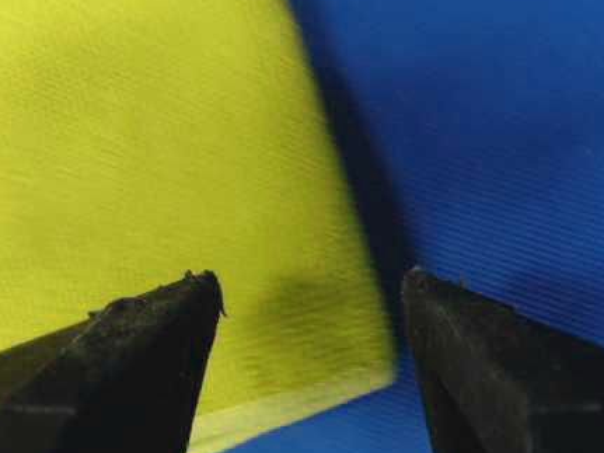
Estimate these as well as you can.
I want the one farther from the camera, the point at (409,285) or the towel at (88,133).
the towel at (88,133)
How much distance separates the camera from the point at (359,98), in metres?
~0.191 m
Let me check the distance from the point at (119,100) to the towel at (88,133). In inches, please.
~0.4 in
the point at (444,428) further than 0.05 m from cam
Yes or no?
yes
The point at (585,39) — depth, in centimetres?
~18.5 cm
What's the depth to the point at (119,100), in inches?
~7.5 in
